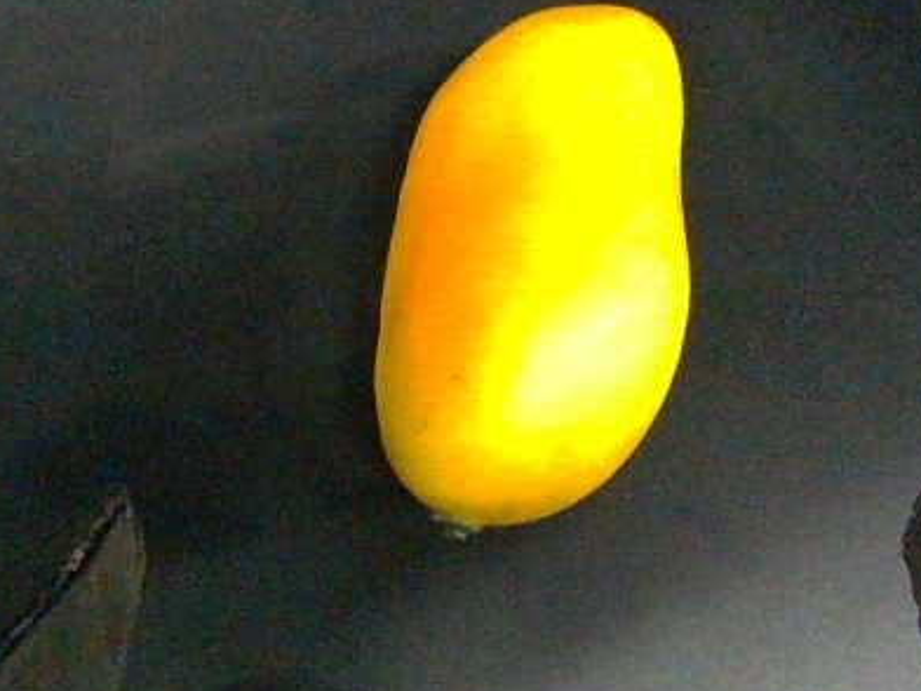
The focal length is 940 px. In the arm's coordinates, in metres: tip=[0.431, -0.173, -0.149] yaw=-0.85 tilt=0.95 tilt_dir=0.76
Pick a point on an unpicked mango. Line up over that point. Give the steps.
Unpicked mango: at (539, 264)
Going straight down, the gripper lands at: (488, 610)
Error right in the picture ~ 0.009 m
Error up in the picture ~ 0.054 m
Picture right, in the arm's axes = (cos(yaw), sin(yaw)) = (cos(-0.85), sin(-0.85)) = (0.660, -0.751)
Picture up, in the arm's axes = (-sin(yaw), cos(yaw)) = (0.751, 0.660)
Move = error right * picture right + error up * picture up = 0.009 * (0.660, -0.751) + 0.054 * (0.751, 0.660) = (0.046, 0.029) m
New position = tip + move = (0.431, -0.173) + (0.046, 0.029) = (0.477, -0.144) m
Distance to move = sqrt(0.046**2 + 0.029**2) = 0.054 m
Lined up before moving (within 0.02 m)? 0.054 >= 0.02, so no
